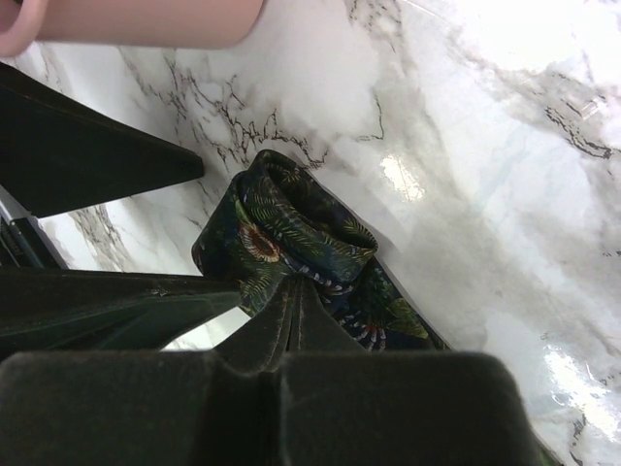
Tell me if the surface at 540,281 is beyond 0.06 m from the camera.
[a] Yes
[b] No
[a] Yes

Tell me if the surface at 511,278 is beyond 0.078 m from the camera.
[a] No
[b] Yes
[b] Yes

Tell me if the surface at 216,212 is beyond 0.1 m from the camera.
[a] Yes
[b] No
[a] Yes

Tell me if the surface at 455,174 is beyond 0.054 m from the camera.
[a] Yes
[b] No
[a] Yes

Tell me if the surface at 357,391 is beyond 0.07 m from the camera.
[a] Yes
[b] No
[b] No

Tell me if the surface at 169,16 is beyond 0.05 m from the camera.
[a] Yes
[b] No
[a] Yes

